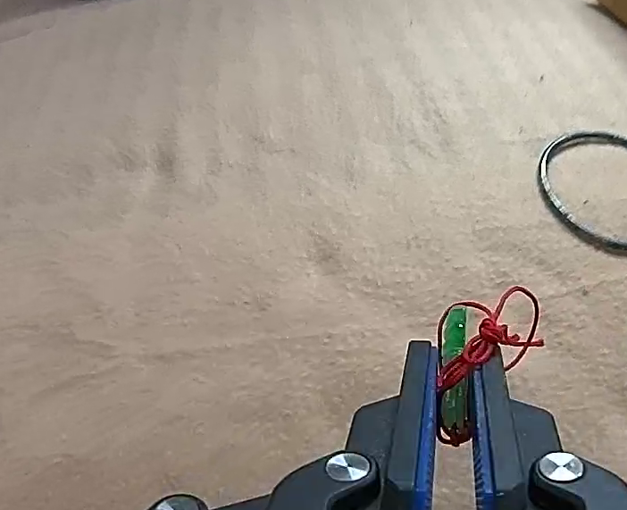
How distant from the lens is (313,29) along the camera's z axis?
0.990ft

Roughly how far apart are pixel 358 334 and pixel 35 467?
0.130m

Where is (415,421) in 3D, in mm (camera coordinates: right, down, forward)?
(17, 29, 90)

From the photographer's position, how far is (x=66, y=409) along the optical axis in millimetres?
182

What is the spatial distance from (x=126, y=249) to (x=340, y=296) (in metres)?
0.092

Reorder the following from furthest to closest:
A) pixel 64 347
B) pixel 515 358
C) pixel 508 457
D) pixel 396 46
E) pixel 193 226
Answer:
pixel 396 46 → pixel 193 226 → pixel 64 347 → pixel 515 358 → pixel 508 457

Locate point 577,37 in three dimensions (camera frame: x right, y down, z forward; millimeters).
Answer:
(154, -131, 284)

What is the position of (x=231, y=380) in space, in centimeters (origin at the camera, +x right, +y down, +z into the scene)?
(-2.9, 4.2, 18.4)

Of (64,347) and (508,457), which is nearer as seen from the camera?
(508,457)

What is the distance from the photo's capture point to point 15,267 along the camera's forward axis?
0.220m

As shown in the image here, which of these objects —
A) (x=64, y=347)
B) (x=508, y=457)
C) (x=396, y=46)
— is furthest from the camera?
(x=396, y=46)

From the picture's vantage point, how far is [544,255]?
0.198 metres

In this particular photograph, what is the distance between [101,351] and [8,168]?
130 mm

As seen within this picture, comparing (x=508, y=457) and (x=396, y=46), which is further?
(x=396, y=46)

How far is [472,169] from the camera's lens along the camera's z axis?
0.227m

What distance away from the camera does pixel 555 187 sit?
217 mm

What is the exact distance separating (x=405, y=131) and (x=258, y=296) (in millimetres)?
104

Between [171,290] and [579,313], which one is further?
[171,290]

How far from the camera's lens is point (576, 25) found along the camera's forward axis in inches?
11.51

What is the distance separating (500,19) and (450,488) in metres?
0.269

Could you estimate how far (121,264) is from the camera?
0.708 feet

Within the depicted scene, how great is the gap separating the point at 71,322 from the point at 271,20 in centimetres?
21.0

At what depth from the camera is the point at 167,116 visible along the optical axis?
0.266 metres
